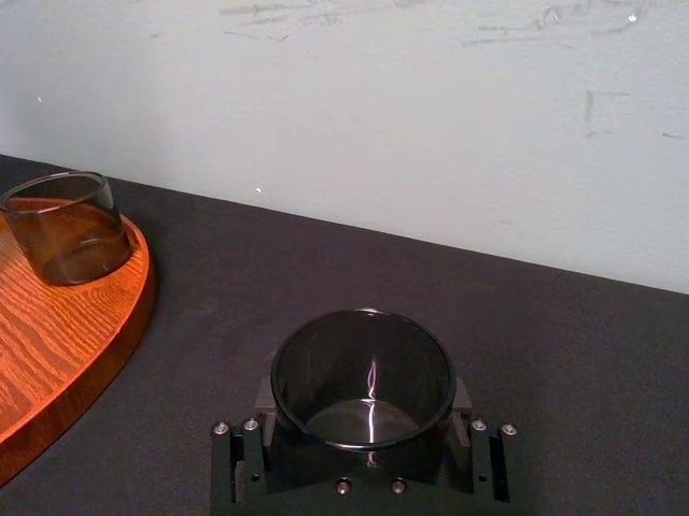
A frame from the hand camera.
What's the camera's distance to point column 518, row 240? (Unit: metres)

Estimated at 0.318 metres.

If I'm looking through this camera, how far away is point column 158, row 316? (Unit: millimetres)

281 millimetres.

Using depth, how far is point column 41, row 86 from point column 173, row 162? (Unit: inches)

Straight line: 7.5 inches.

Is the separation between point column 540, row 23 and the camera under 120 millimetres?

no

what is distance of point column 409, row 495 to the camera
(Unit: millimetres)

Close to 118 millimetres.

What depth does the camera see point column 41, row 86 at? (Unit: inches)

The camera is 18.5 inches from point column 41, row 86.

